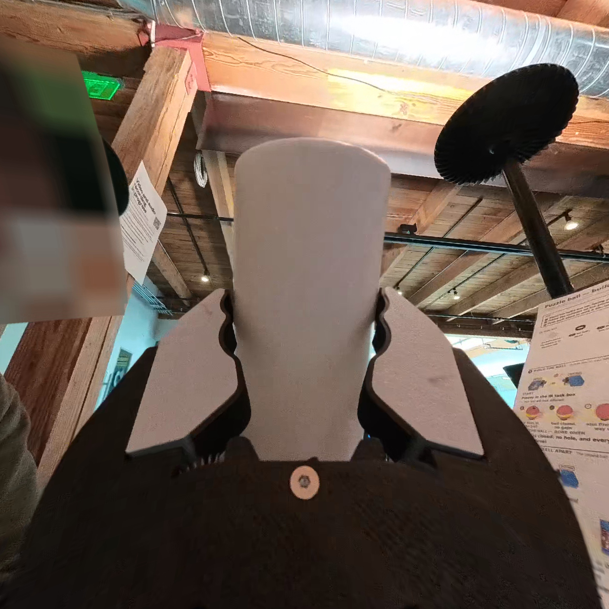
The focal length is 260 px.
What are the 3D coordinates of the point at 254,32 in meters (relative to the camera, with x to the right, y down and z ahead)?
(-0.238, -1.289, 1.209)

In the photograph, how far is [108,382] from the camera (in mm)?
3985

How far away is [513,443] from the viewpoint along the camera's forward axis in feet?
0.199

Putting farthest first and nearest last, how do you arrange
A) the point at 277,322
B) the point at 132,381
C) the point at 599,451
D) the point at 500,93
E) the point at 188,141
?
the point at 188,141, the point at 500,93, the point at 599,451, the point at 277,322, the point at 132,381

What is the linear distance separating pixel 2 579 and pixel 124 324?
4.847 meters

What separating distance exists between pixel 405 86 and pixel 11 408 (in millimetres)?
2236

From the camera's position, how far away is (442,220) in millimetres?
3521

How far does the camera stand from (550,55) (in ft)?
4.211

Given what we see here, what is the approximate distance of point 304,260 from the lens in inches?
3.88

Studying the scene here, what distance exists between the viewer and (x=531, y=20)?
4.021 feet

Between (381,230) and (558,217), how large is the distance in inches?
190.46

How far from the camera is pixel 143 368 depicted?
0.079 m

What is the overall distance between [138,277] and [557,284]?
55.83 inches

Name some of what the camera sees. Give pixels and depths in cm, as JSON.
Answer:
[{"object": "unmarked white bottle", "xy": [306, 263], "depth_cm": 9.9}]

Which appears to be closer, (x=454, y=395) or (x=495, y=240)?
(x=454, y=395)

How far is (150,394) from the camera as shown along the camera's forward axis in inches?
2.81

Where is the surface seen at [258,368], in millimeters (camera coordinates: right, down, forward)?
(-20, 28, 113)

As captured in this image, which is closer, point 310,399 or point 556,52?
point 310,399
